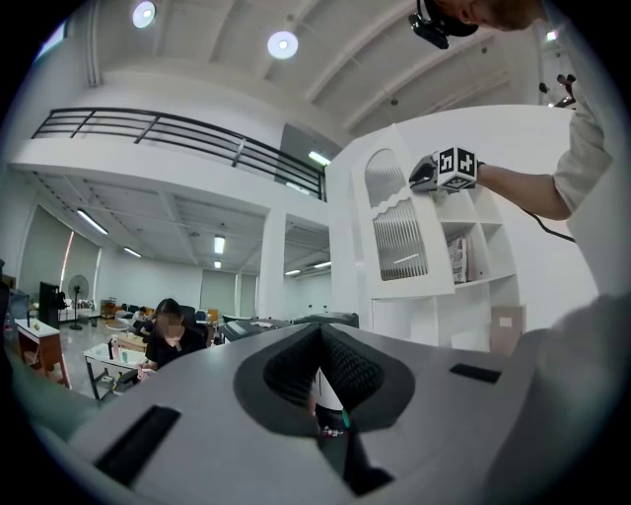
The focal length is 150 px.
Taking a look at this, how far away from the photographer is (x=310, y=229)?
263.6 cm

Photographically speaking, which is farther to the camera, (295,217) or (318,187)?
(318,187)

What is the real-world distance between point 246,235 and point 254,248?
792 mm

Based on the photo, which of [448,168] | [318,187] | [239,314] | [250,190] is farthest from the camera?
[239,314]

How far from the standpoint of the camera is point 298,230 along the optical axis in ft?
9.519

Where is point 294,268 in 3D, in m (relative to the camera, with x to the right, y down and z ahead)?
(-1.023, 0.832, 6.260)

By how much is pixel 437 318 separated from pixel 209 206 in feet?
9.528

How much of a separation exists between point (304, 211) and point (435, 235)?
2.004m

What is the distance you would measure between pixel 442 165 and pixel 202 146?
8.838 ft

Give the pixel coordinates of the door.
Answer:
[398,233]

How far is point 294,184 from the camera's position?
258.0 cm

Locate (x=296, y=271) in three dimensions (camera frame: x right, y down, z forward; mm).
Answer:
(-936, 954, 6230)

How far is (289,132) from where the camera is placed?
316.6 centimetres

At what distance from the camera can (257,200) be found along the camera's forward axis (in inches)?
69.60

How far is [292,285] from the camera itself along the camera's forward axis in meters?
6.663

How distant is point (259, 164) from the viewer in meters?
2.133

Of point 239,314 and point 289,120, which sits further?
point 239,314

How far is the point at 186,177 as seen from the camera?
1252 mm
